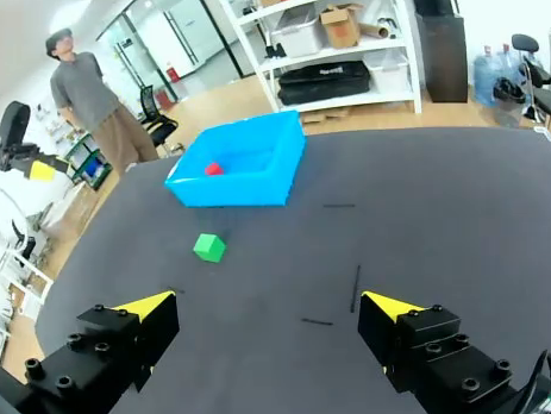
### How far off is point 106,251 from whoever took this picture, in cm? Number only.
50.5

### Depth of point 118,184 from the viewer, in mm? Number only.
735

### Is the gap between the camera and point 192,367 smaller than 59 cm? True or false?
True

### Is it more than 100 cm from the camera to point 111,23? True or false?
True

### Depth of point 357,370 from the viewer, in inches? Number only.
7.8

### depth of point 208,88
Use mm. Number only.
3694

